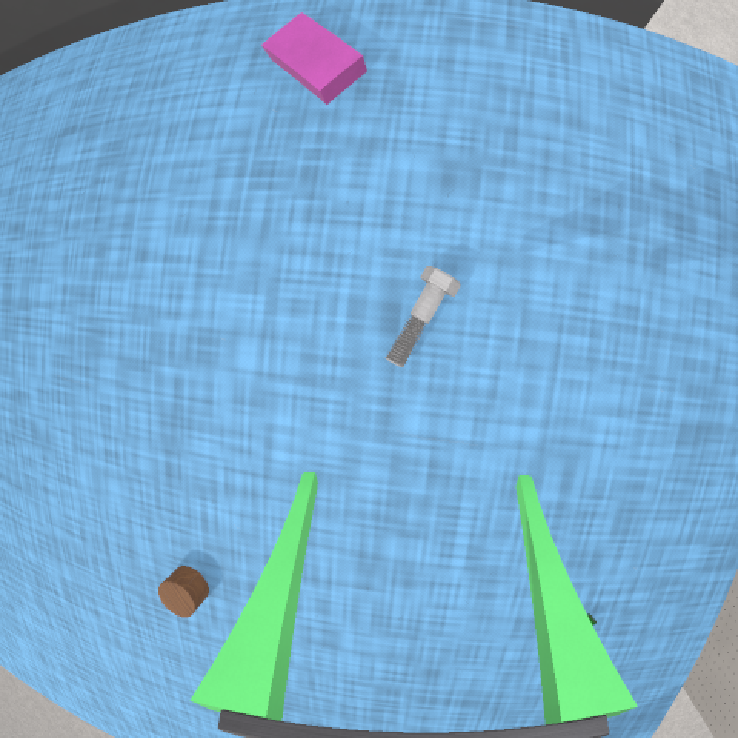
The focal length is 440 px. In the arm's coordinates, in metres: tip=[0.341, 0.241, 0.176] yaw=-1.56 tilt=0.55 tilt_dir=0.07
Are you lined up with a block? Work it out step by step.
Block: pixel (315, 57)
Going straight down, the gripper lands at: (424, 417)
Gap right in the image ≈ -0.069 m
Gap up in the image ≈ 0.218 m
Image right, in the arm's axes = (cos(yaw), sin(yaw)) = (cos(-1.56), sin(-1.56)) = (0.011, -1.000)
Image up, in the arm's axes = (-sin(yaw), cos(yaw)) = (1.000, 0.011)
Move = gap right · image right + gap up · image up = -0.069 · (0.011, -1.000) + 0.218 · (1.000, 0.011) = (0.217, 0.071) m
New position = tip + move = (0.341, 0.241) + (0.217, 0.071) = (0.558, 0.312) m
Distance to move = √(0.217² + 0.071²) = 0.228 m
Lined up (within 0.02 m)? 0.228 ≥ 0.02, so no
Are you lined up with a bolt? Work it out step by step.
Bolt: pixel (423, 312)
Going straight down, the gripper lands at: (424, 417)
Gap right in the image ≈ -0.001 m
Gap up in the image ≈ 0.059 m
Image right, in the arm's axes = (cos(yaw), sin(yaw)) = (cos(-1.56), sin(-1.56)) = (0.011, -1.000)
Image up, in the arm's axes = (-sin(yaw), cos(yaw)) = (1.000, 0.011)
Move = gap right · image right + gap up · image up = -0.001 · (0.011, -1.000) + 0.059 · (1.000, 0.011) = (0.059, 0.002) m
New position = tip + move = (0.341, 0.241) + (0.059, 0.002) = (0.400, 0.243) m
Distance to move = √(0.059² + 0.002²) = 0.059 m
Lined up (within 0.02 m)? 0.059 ≥ 0.02, so no
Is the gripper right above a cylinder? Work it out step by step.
Cylinder: pixel (183, 591)
Going straight down, the gripper lands at: (424, 417)
Gap right in the image ≈ -0.165 m
Gap up in the image ≈ -0.128 m
Image right, in the arm's axes = (cos(yaw), sin(yaw)) = (cos(-1.56), sin(-1.56)) = (0.011, -1.000)
Image up, in the arm's axes = (-sin(yaw), cos(yaw)) = (1.000, 0.011)
Move = gap right · image right + gap up · image up = -0.165 · (0.011, -1.000) + (-0.128) · (1.000, 0.011) = (-0.130, 0.164) m
New position = tip + move = (0.341, 0.241) + (-0.130, 0.164) = (0.211, 0.405) m
Distance to move = √((-0.130)² + 0.164²) = 0.209 m
Lined up (within 0.02 m)? 0.209 ≥ 0.02, so no
